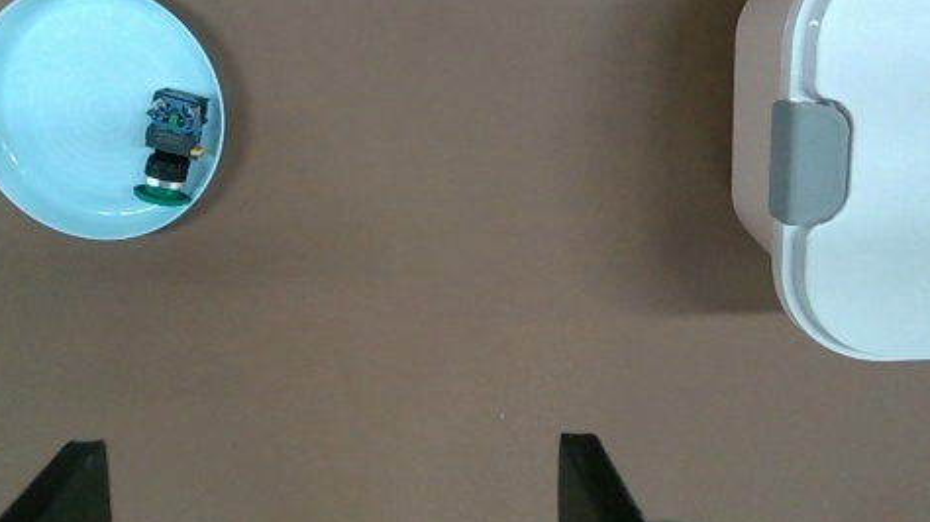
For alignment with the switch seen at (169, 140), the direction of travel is left.
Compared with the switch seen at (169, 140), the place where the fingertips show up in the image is lower.
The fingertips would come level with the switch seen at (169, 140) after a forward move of 36.2 cm.
